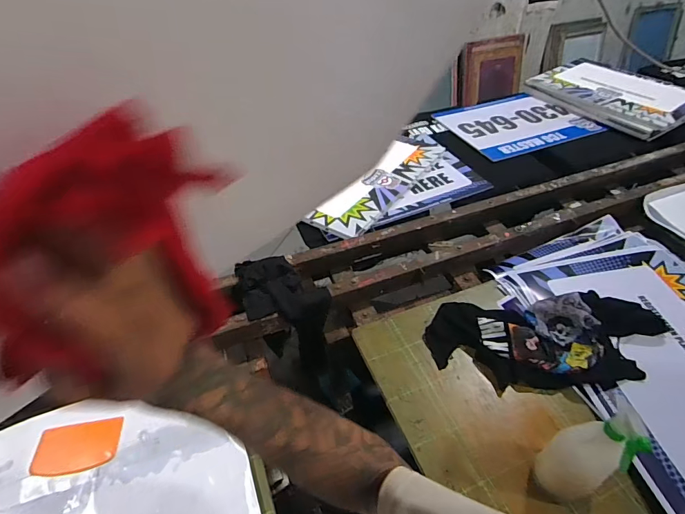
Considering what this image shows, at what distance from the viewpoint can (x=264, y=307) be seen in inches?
37.05

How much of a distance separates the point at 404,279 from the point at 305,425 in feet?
2.206

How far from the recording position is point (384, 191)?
1.276m

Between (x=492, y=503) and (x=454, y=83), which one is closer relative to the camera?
(x=492, y=503)

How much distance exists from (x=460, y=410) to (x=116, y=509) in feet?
2.024

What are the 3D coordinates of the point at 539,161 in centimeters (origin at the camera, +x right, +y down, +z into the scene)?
(68.0, -32.8, 140.4)

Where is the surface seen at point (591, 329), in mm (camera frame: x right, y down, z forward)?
(500, 145, 801)

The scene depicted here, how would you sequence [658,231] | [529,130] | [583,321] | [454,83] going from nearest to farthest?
1. [583,321]
2. [658,231]
3. [529,130]
4. [454,83]

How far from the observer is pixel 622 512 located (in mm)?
603

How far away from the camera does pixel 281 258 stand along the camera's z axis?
1.036 metres

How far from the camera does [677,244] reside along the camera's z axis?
105.8 cm

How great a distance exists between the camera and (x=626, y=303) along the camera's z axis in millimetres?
884

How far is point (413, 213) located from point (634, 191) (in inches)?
25.40

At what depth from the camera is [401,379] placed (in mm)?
821

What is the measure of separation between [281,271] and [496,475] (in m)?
0.640

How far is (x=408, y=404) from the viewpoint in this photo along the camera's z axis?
77.6 cm

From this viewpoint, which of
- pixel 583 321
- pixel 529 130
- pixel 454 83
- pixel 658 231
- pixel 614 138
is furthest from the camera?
pixel 454 83

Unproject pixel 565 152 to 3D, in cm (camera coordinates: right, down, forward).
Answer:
(75.5, -35.2, 137.4)

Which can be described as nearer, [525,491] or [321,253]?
[525,491]

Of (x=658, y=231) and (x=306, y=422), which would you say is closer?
(x=306, y=422)

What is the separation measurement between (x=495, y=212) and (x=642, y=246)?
1.223ft

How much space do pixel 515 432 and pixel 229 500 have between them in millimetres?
514

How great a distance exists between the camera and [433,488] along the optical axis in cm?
34.3
